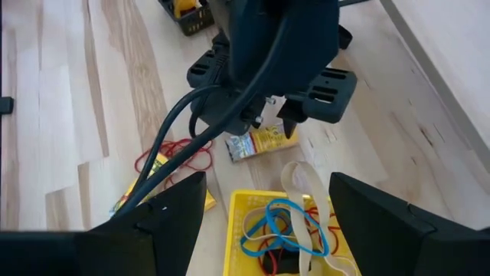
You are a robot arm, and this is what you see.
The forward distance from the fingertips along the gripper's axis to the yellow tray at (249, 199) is 14.6 cm.
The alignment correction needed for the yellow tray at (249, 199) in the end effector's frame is 0.6 cm left and 10.9 cm down.
